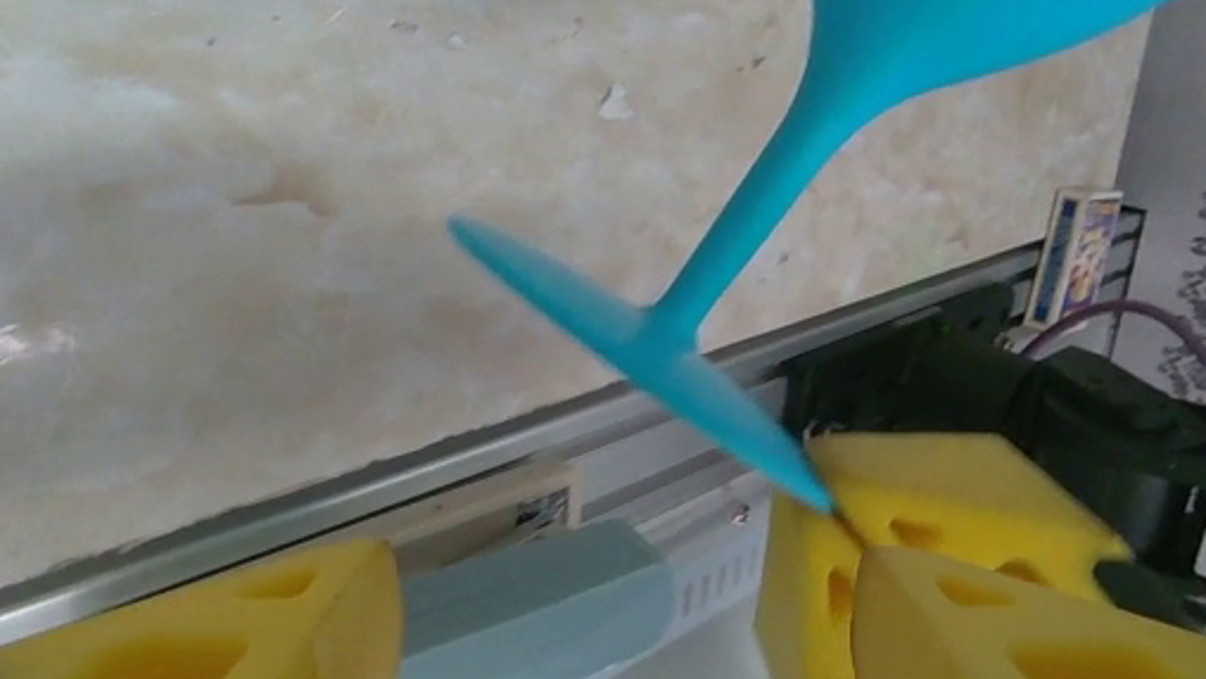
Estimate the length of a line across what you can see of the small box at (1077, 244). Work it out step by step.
Real size: about 8.4 cm
Edges: (1057, 322), (1092, 189)
Apparent size = sqrt((1092 - 1057)^2 + (322 - 189)^2) = 138 px
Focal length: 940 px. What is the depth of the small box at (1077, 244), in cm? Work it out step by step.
Distance from the camera = focal length * real size / apparent size = 940 * 8.4 / 138 = 57.2 cm
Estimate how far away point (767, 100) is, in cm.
35.3
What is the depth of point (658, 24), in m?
0.305
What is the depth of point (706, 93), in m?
0.329
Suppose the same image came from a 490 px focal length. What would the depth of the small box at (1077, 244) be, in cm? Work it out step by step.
Distance from the camera = focal length * real size / apparent size = 490 * 8.4 / 138 = 29.8 cm
